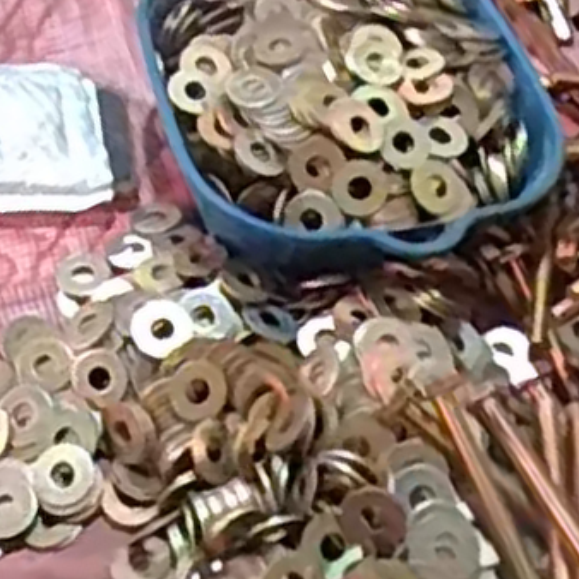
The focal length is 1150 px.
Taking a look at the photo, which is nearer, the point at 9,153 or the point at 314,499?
the point at 314,499

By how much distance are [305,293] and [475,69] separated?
14.3cm

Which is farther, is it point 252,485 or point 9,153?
point 9,153

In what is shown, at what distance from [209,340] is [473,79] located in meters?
0.183

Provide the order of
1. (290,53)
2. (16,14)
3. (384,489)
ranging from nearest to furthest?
(384,489) < (290,53) < (16,14)

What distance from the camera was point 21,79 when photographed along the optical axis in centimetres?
57.0

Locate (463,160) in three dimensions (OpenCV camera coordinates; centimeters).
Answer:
(7.9, -5.9, 53.0)

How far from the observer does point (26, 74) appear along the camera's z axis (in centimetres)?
57.4

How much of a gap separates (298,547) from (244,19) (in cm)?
24.8

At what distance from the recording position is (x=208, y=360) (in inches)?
18.97

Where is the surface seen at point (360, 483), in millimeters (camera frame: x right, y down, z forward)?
(26, 72, 451)

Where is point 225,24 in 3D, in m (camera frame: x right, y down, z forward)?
(-0.031, -0.130, 0.559)

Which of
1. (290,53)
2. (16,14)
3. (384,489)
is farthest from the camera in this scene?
(16,14)

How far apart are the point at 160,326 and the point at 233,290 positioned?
0.037 m

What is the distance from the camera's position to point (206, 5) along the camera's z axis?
0.566m

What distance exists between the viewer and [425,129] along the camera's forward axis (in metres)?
0.526

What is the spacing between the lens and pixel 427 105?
533 mm

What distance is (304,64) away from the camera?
0.523 m

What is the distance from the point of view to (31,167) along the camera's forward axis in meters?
0.535

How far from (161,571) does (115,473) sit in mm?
47

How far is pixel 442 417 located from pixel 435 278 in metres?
0.101

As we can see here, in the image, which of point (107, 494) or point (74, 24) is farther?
point (74, 24)

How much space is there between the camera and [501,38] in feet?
1.907
